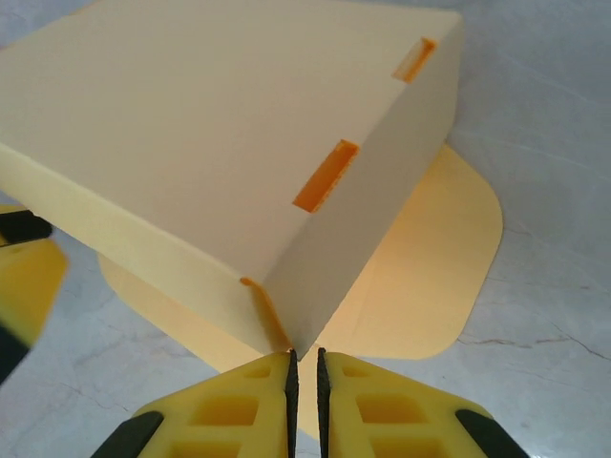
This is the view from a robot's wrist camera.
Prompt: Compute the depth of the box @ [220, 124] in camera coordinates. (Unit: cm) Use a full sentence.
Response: From the viewpoint of this photo, the box @ [220, 124] is 9.7cm away.

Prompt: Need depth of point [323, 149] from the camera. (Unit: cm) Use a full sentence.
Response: The estimated depth of point [323, 149] from the camera is 8.8cm.

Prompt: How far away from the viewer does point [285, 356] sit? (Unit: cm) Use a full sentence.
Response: Point [285, 356] is at a depth of 8.6cm.

